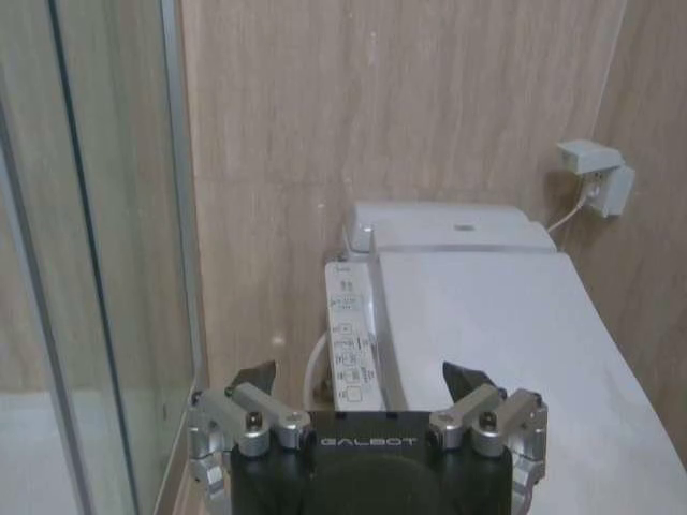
Q: How far does the camera sit from the lid at 515,354?
A: That's 547mm.
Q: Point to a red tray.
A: This photo doesn't show any red tray.
Q: How much extra distance from the camera does the spot at pixel 395,235 have compared with the spot at pixel 578,343?
A: Estimated 120mm.
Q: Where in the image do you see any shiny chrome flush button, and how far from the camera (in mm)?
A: I can't spot any shiny chrome flush button.
